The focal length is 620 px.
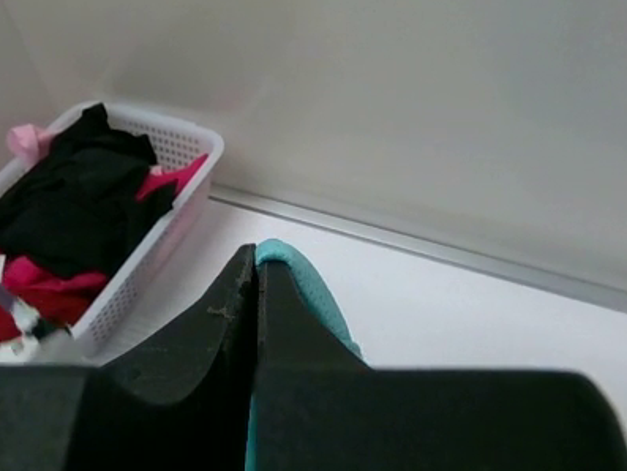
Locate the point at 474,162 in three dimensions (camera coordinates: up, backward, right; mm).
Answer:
(81, -682, 176)

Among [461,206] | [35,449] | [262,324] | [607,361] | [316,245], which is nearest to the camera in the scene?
[35,449]

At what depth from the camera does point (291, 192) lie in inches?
33.63

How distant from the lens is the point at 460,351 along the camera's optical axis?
2.297ft

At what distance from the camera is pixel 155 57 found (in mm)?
754

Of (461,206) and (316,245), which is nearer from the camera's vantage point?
(461,206)

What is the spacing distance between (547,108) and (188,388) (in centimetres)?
59.1

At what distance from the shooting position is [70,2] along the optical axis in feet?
2.418

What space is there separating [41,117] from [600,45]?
761 millimetres

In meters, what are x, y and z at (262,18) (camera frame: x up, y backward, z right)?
(0.231, -0.641, -0.054)

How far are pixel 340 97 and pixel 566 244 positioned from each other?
1.012 feet

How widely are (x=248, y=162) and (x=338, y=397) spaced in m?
0.819

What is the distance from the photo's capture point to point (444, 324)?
2.374ft

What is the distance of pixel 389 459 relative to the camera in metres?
0.032

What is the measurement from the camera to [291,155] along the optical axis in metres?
0.794

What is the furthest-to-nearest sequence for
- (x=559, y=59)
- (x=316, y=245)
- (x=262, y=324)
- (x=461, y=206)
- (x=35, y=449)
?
(x=316, y=245)
(x=461, y=206)
(x=559, y=59)
(x=262, y=324)
(x=35, y=449)

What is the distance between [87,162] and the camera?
75.2 centimetres

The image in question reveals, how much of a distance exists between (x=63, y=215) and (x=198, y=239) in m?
0.193

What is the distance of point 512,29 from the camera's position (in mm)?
544

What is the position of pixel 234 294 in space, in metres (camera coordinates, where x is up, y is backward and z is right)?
(-0.010, -0.112, -0.014)

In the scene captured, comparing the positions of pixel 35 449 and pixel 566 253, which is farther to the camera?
pixel 566 253

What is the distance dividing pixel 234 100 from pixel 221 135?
74mm
